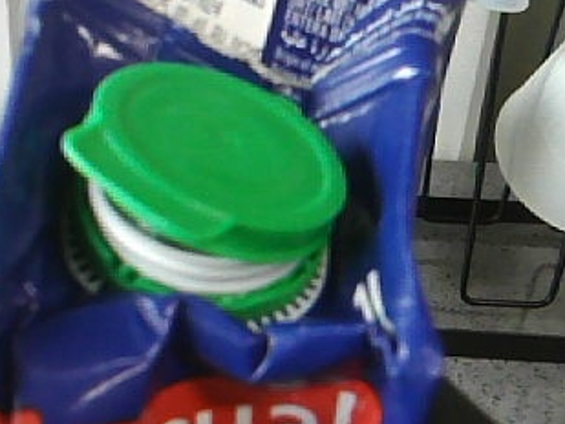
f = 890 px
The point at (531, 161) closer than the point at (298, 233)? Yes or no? No.
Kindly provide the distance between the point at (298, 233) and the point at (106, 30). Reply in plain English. approx 3.1 centimeters
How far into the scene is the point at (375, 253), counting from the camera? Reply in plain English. 9.0 centimeters.
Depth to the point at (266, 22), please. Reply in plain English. 10.2 centimeters from the camera.
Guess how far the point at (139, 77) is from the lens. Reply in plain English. Roughly 8.9 centimeters.
